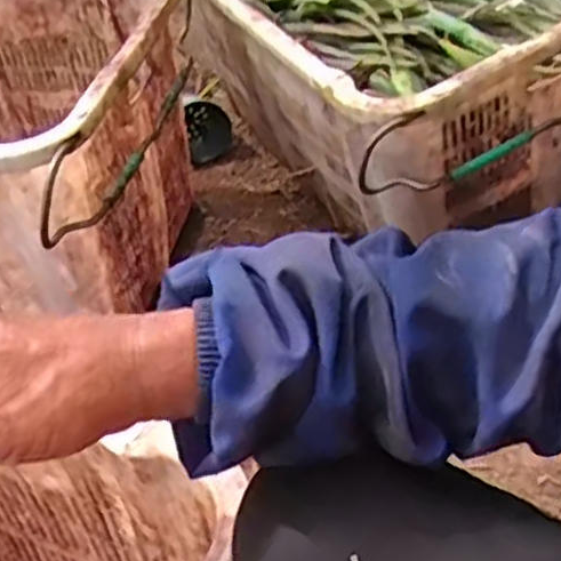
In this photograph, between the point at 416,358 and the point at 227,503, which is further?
the point at 227,503

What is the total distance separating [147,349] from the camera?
0.358 metres

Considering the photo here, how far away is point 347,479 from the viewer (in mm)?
396

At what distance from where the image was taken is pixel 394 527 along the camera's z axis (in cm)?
38.1

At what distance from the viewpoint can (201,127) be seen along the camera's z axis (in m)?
1.173

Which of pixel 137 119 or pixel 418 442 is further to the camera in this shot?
pixel 137 119

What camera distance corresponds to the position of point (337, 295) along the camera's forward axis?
372 millimetres

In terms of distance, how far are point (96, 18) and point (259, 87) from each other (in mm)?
208

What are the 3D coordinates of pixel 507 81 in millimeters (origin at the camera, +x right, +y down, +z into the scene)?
(212, -185, 801)

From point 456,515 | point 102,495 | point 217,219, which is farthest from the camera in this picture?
point 217,219

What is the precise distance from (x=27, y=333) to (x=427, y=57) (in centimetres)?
68.0

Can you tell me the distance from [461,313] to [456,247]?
0.122 ft

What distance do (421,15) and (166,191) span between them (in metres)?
0.343

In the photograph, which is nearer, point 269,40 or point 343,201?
point 269,40

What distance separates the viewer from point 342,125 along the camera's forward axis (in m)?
0.868

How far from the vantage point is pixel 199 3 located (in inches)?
40.55

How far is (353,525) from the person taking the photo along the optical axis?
382 mm

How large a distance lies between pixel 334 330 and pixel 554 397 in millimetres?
111

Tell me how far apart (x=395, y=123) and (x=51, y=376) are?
51.9cm

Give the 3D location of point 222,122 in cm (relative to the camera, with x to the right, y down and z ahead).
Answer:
(-7.8, -21.1, 116.1)

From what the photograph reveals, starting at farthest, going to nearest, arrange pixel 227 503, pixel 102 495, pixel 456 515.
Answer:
pixel 102 495
pixel 227 503
pixel 456 515

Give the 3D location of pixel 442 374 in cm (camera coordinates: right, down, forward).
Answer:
(7.3, 4.2, 38.6)

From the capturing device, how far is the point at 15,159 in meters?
0.766
